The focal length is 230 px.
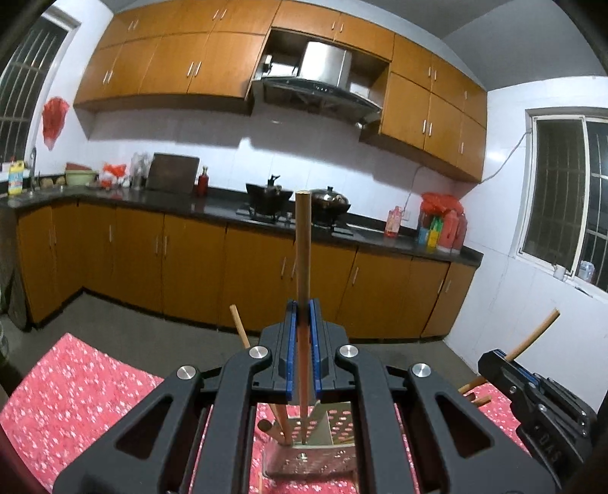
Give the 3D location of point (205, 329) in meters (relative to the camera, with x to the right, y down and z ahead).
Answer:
(-0.647, 0.545, 1.381)

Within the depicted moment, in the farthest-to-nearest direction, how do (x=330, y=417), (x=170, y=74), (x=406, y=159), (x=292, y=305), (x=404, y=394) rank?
(x=406, y=159) → (x=170, y=74) → (x=330, y=417) → (x=292, y=305) → (x=404, y=394)

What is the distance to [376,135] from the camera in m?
1.488

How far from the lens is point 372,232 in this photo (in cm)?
175.1

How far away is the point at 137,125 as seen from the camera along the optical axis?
141.9 centimetres

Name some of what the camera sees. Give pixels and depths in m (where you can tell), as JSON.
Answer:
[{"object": "holed beige plastic holder", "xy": [323, 456]}, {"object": "floral tablecloth", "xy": [76, 391]}, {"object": "stove", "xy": [266, 213], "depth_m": 1.456}, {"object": "long wooden chopstick", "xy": [303, 258], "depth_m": 0.107}]

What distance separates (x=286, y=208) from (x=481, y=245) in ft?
5.436

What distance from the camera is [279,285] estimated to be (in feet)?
4.445

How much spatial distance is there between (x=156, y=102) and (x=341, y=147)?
152.1 cm

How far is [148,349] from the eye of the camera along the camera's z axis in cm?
102.2

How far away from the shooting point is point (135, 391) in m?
0.264

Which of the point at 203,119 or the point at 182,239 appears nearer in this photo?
the point at 182,239

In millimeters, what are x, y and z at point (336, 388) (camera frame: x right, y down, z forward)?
(11, 46, 65)

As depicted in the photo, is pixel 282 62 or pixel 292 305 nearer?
pixel 292 305

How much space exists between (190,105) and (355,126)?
131.6cm

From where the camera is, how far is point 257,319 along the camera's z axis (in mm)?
1399

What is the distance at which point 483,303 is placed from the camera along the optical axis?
144.3 centimetres

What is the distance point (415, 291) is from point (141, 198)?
194.8cm
